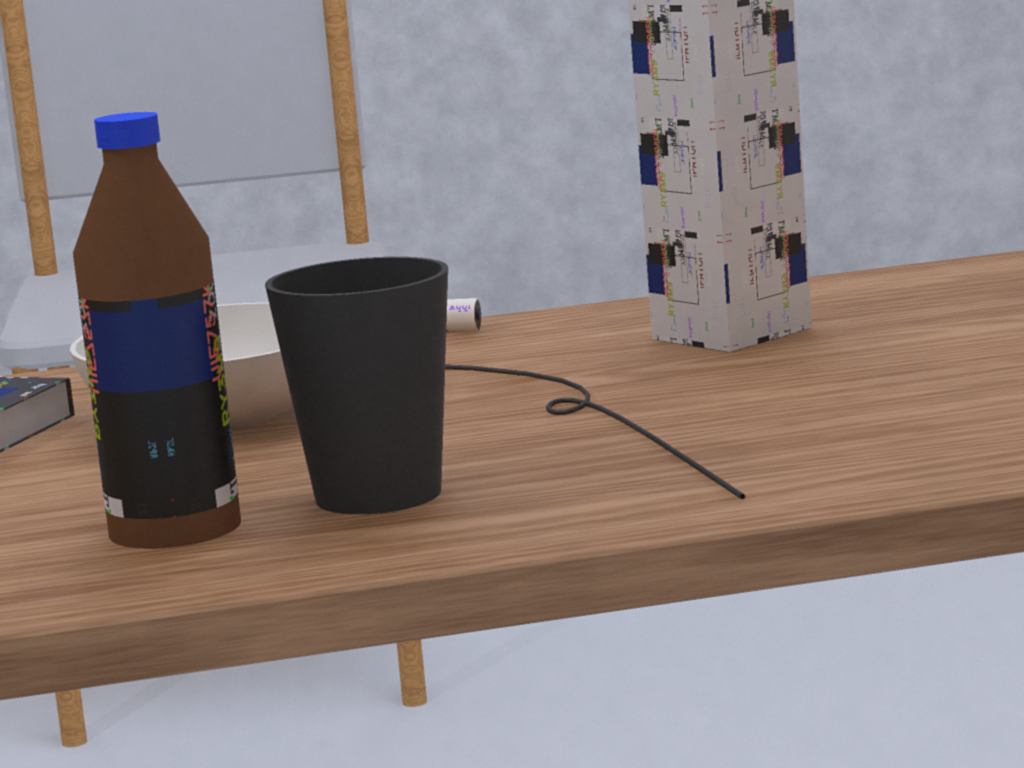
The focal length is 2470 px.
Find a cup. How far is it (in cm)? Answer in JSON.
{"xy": [366, 377], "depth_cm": 119.1}
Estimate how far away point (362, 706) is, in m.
2.781
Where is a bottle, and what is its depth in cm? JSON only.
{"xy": [153, 350], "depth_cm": 116.6}
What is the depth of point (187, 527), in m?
1.188
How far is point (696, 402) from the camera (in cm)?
137.5
